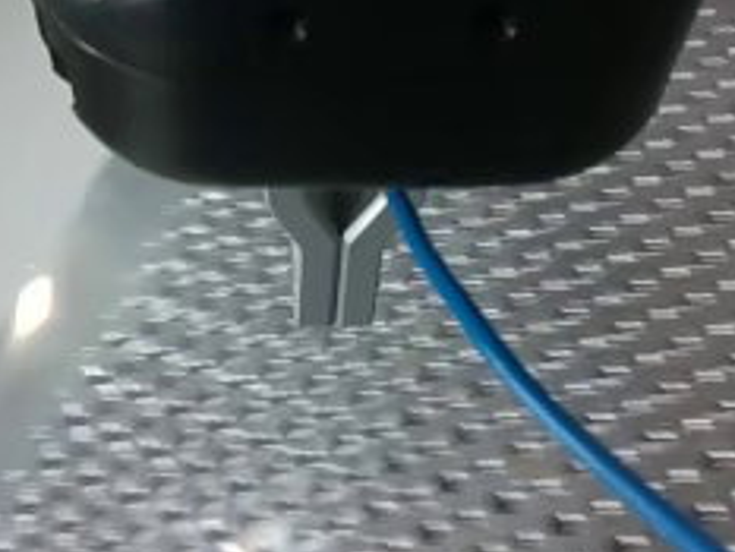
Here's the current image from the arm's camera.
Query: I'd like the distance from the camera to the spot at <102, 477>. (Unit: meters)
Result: Estimated at 0.371 meters.
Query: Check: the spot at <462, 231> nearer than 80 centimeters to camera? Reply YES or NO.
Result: YES
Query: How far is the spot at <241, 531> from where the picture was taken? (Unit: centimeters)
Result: The spot at <241, 531> sits about 35.0 centimeters away.
